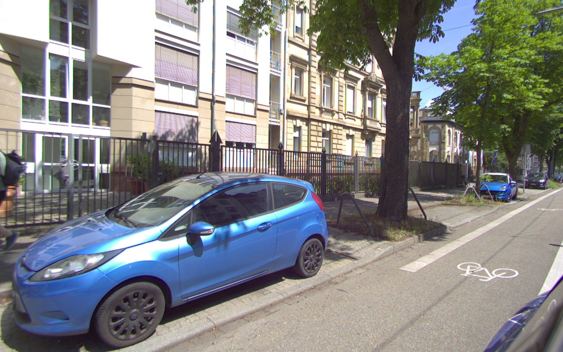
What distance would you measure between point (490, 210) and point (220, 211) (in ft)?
37.9

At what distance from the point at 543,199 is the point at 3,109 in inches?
971

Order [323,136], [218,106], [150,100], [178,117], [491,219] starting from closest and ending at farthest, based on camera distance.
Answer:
1. [491,219]
2. [150,100]
3. [178,117]
4. [218,106]
5. [323,136]

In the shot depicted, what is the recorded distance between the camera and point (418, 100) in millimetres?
31913

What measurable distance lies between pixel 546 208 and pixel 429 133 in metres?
30.3

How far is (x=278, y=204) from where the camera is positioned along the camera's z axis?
4.00m

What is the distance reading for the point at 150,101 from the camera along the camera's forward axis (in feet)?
43.0

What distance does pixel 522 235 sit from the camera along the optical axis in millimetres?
7141

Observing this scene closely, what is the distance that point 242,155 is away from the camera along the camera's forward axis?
16.9m

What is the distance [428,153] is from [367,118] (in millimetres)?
20007

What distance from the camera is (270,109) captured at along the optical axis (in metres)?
18.2

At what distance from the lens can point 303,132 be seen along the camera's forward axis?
20.3 m

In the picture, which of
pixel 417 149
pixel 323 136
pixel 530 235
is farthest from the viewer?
pixel 417 149

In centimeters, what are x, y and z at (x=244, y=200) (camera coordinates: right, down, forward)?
(-53, 34, 427)

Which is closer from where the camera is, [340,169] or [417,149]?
[340,169]

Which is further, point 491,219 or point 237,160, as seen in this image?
point 237,160

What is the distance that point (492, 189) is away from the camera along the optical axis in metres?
15.7

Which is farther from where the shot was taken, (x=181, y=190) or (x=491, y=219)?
(x=491, y=219)

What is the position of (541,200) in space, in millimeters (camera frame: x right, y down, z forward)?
(13675, 1240, 15878)

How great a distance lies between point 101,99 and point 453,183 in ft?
82.9

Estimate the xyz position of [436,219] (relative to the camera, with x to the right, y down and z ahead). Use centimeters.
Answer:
(429, 115, 833)

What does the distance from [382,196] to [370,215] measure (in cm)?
62

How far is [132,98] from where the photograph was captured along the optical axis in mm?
12611
